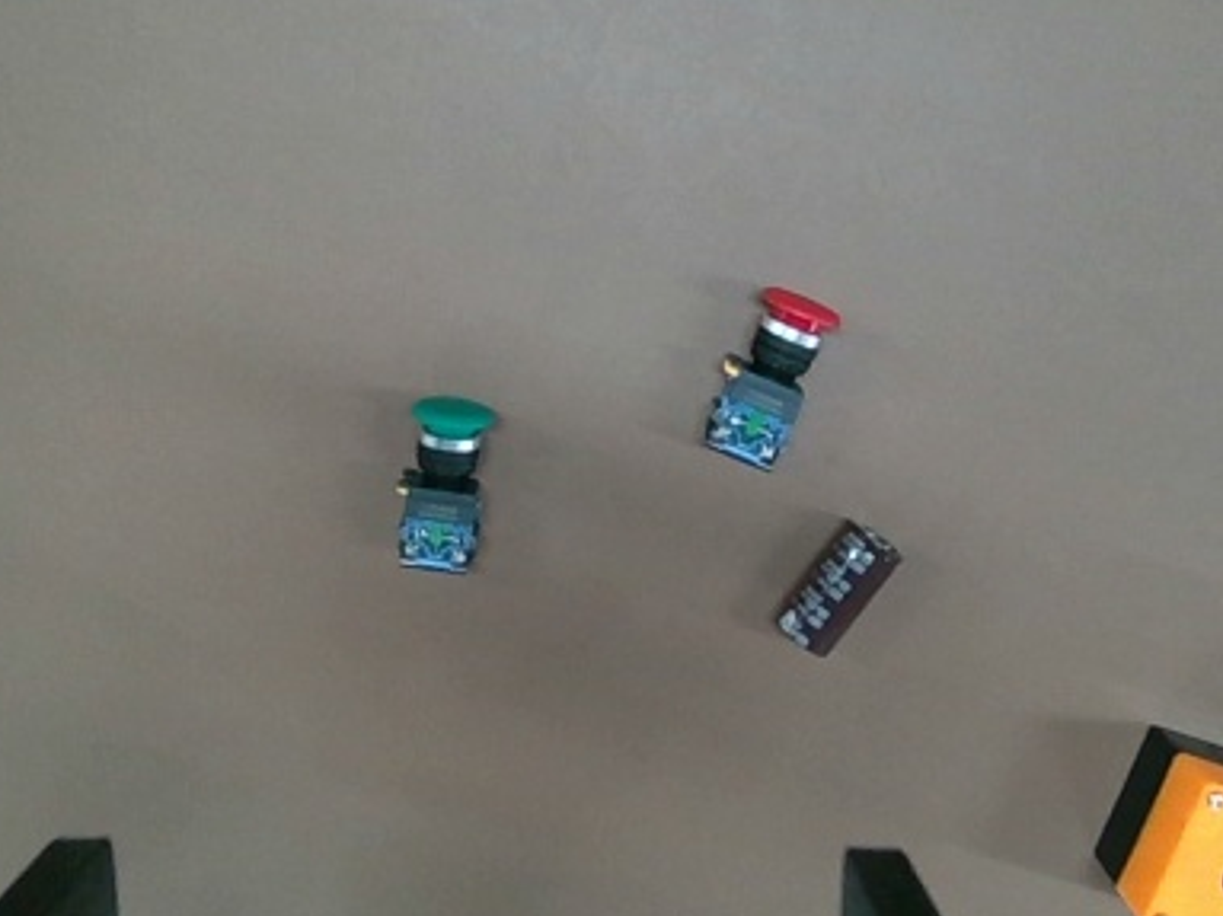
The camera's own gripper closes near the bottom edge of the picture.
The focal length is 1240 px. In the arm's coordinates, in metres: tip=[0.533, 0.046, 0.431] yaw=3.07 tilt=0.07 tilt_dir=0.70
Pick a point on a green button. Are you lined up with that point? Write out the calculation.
Green button: at (445, 483)
Where the gripper would land: (588, 402)
Gap right in the image ≈ -0.068 m
Gap up in the image ≈ -0.035 m
Image right, in the arm's axes = (cos(yaw), sin(yaw)) = (cos(3.07), sin(3.07)) = (-0.997, 0.072)
Image up, in the arm's axes = (-sin(yaw), cos(yaw)) = (-0.072, -0.997)
Move = gap right × image right + gap up × image up = -0.068 × (-0.997, 0.072) + (-0.035) × (-0.072, -0.997) = (0.070, 0.030) m
Goal = tip + move = (0.533, 0.046) + (0.070, 0.030) = (0.603, 0.076) m
Length of the move = √(0.070² + 0.030²) = 0.076 m
Lined up (within 0.02 m)? 0.076 ≥ 0.02, so no
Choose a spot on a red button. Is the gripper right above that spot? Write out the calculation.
Red button: at (774, 371)
Where the gripper would land: (588, 402)
Gap right in the image ≈ 0.085 m
Gap up in the image ≈ 0.017 m
Image right, in the arm's axes = (cos(yaw), sin(yaw)) = (cos(3.07), sin(3.07)) = (-0.997, 0.072)
Image up, in the arm's axes = (-sin(yaw), cos(yaw)) = (-0.072, -0.997)
Move = gap right × image right + gap up × image up = 0.085 × (-0.997, 0.072) + 0.017 × (-0.072, -0.997) = (-0.086, -0.011) m
Goal = tip + move = (0.533, 0.046) + (-0.086, -0.011) = (0.447, 0.035) m
Length of the move = √((-0.086)² + (-0.011)²) = 0.087 m
Lined up (within 0.02 m)? 0.087 ≥ 0.02, so no
